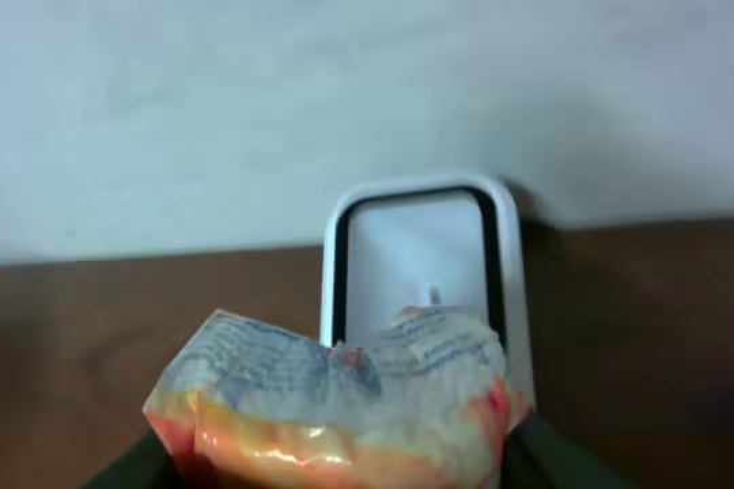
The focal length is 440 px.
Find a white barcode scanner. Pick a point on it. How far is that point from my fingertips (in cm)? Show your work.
Where the fingertips would meet: pixel (332, 404), depth ≈ 9.5 cm
White barcode scanner: pixel (419, 251), depth ≈ 18.6 cm
Ahead = object depth - fingertip depth = 18.6 - 9.5 = 9.1 cm
Right of the fingertips ≈ 3.6 cm
Down from the fingertips ≈ -3.1 cm
Distance = √(ahead² + right² + down²) = √(9.1² + 3.6² + (-3.1)²) = 10.3 cm
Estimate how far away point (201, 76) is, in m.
0.235
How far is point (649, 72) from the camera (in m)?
0.183
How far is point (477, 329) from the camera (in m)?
0.078
